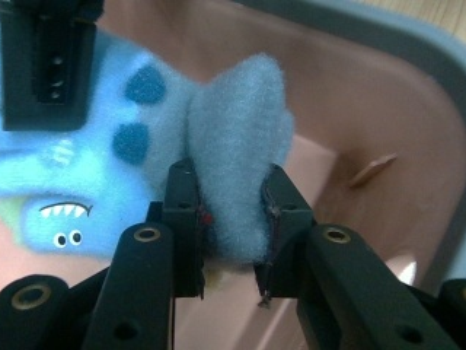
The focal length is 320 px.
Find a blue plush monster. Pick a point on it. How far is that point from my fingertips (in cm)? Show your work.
Where the fingertips would meet: pixel (220, 196), depth ≈ 11.4 cm
Blue plush monster: pixel (76, 180), depth ≈ 11.1 cm
Forward = object depth - fingertip depth = 11.1 - 11.4 = -0.3 cm
Right of the fingertips ≈ -5.1 cm
Down from the fingertips ≈ -0.6 cm
Distance = √(forward² + right² + down²) = √((-0.3)² + (-5.1)² + (-0.6)²) = 5.1 cm
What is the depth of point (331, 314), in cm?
6.7
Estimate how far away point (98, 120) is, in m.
0.109
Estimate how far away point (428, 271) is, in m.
0.079
